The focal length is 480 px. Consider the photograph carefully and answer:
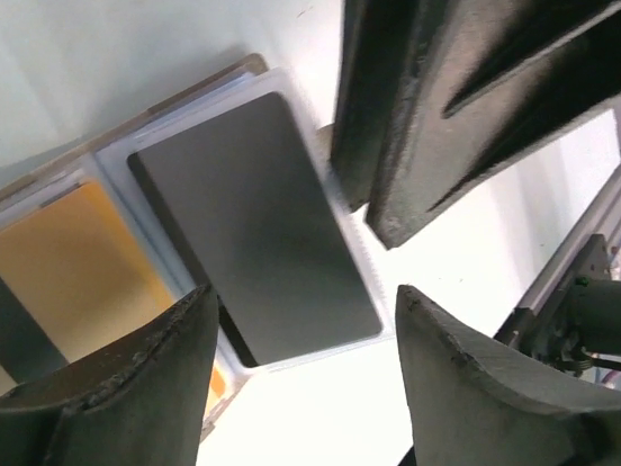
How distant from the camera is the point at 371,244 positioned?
24.6 centimetres

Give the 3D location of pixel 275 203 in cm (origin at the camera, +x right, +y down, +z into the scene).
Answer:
(-1.0, -0.9, 14.3)

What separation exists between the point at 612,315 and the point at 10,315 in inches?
15.99

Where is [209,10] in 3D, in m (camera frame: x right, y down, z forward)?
(-0.038, -0.085, 0.184)

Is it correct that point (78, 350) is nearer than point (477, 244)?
Yes

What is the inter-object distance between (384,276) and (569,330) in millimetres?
230

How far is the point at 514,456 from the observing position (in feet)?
0.20

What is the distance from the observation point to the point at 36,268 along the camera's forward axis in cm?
12.9

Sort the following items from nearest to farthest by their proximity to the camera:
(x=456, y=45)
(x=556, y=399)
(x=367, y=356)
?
1. (x=556, y=399)
2. (x=456, y=45)
3. (x=367, y=356)

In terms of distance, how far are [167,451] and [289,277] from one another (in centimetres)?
6.6

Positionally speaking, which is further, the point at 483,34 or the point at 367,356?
the point at 367,356

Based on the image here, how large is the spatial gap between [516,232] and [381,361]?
0.578 ft

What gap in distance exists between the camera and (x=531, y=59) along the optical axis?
0.11 m

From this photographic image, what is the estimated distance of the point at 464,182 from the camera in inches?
5.05

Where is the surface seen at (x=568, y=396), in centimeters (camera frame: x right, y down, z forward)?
(3.5, 2.2, 6.4)

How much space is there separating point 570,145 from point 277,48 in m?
0.35

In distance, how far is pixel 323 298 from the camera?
0.499 ft

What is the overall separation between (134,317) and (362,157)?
0.279 ft

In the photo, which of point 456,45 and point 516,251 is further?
point 516,251

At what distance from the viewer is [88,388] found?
7.3 cm

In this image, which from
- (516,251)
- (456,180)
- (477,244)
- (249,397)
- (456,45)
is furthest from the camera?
(516,251)

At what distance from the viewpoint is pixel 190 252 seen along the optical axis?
15.9cm

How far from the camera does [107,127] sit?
0.16 metres
